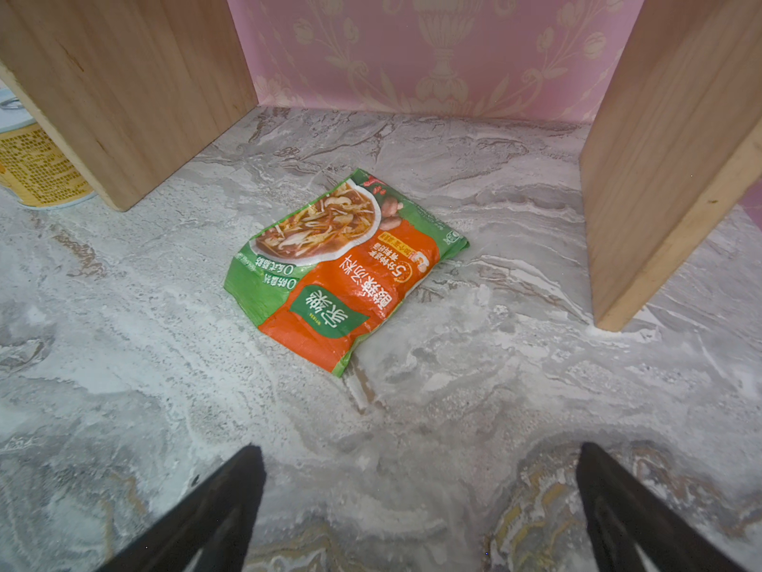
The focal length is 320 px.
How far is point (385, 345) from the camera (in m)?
0.198
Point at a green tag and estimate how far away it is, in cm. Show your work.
Pixel: (317, 304)
Edges: (316, 331), (338, 298)
Span in pixels = sqrt((338 - 316)**2 + (331 - 298)**2) = 40 px
Physical span ~ 2.3 cm
Depth = focal length * physical span / span in pixels = 320 * 2.3 / 40 = 18.4 cm
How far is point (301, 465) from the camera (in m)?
0.158
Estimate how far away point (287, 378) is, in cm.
18.4
